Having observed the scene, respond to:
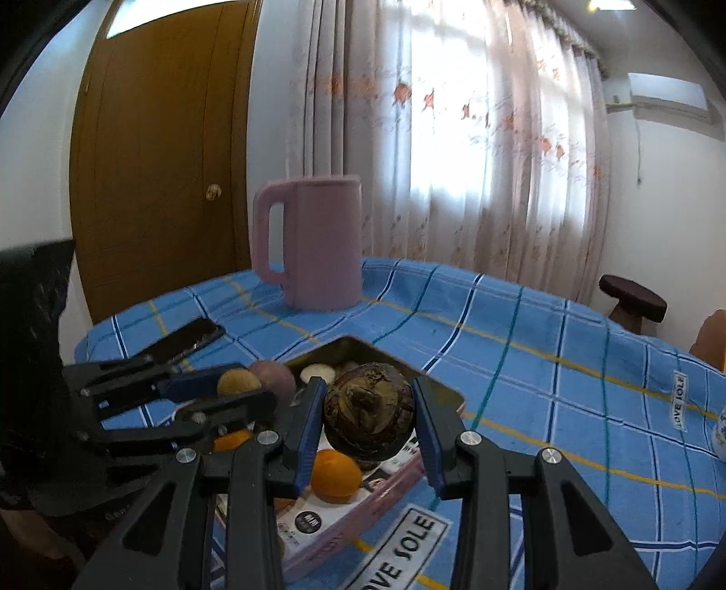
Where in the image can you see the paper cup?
(722,430)

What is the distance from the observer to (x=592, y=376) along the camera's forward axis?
27.6 cm

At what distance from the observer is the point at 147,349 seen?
1.013 ft

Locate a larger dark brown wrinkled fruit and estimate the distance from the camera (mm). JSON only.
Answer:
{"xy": [368, 415], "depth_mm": 99}

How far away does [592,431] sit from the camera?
7.91 inches

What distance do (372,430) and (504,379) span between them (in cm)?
25.8

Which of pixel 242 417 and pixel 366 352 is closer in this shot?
pixel 242 417

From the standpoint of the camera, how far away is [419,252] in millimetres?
1223

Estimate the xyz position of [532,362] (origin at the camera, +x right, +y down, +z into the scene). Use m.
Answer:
(0.218, 0.066, 0.316)

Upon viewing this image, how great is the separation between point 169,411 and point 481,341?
1.304 feet

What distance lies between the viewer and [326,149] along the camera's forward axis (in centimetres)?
86.6

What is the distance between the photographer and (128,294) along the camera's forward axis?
2.520 feet

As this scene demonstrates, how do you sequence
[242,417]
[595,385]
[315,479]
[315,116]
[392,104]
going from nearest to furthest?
[242,417], [315,479], [595,385], [315,116], [392,104]

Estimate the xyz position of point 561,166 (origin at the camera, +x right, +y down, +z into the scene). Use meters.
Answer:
(1.285, -0.959, 1.306)

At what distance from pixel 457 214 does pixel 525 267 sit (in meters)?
0.657

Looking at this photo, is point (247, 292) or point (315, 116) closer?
point (247, 292)

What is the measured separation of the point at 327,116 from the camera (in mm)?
811

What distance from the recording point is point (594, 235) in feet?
5.306

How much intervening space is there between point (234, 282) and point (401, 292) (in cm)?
30.6
